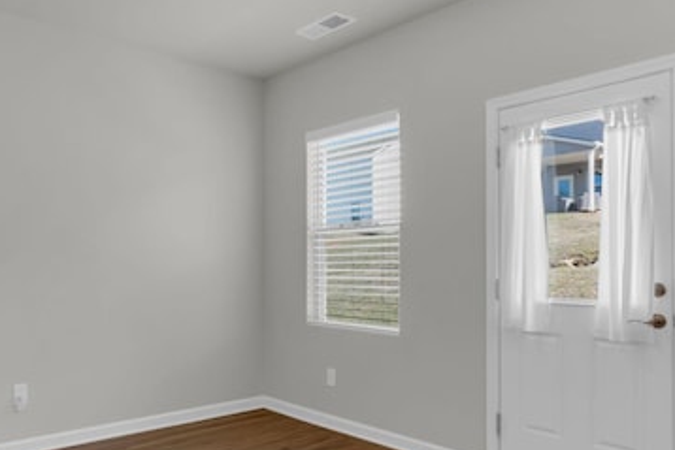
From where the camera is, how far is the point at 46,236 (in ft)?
12.7

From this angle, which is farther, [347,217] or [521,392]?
[347,217]

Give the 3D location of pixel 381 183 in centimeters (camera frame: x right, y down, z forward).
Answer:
(30, -29, 436)

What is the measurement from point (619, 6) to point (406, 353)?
2.31 meters

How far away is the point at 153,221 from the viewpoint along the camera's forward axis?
4454mm

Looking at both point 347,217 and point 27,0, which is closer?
point 27,0

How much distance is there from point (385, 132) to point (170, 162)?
5.43 ft

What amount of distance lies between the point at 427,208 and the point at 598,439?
1.64 m

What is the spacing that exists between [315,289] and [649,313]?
8.08 feet

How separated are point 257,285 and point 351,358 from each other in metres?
1.18

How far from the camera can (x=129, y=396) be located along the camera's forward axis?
422 cm

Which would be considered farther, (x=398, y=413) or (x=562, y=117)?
(x=398, y=413)

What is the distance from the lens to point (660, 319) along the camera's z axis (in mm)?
2958

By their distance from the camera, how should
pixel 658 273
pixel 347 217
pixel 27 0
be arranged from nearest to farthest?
1. pixel 658 273
2. pixel 27 0
3. pixel 347 217

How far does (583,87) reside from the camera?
3.28 meters

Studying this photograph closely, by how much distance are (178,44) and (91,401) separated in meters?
2.66

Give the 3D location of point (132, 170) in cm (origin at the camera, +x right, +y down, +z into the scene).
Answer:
(-153, -40, 436)

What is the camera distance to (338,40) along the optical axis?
441 cm

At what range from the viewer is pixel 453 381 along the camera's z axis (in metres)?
3.76

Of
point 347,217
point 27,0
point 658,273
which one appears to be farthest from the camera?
point 347,217

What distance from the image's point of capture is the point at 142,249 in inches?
172

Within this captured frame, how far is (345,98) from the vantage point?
4552mm

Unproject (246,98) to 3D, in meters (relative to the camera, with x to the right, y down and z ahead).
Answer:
(-0.80, -1.07, 5.15)
